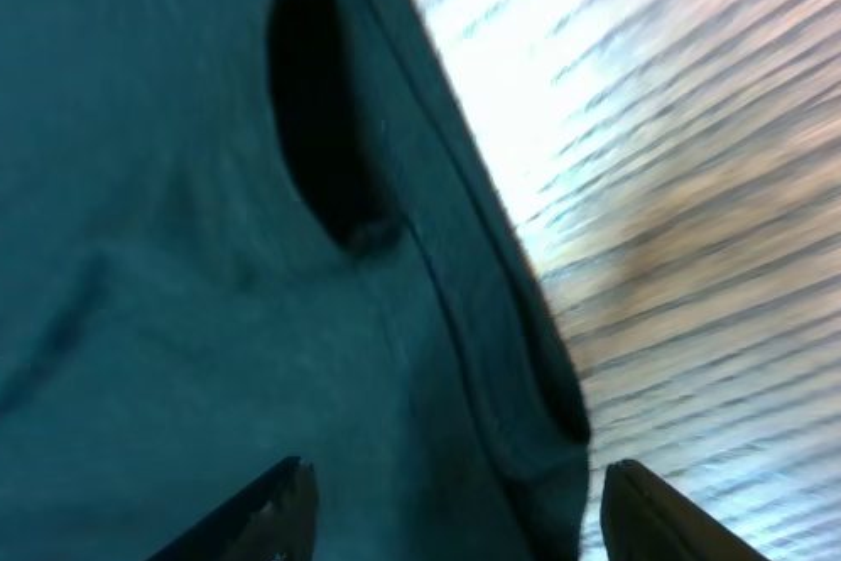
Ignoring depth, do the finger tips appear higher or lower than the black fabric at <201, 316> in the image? lower
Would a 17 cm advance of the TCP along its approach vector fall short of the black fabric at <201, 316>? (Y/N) N
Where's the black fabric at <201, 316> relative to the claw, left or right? left
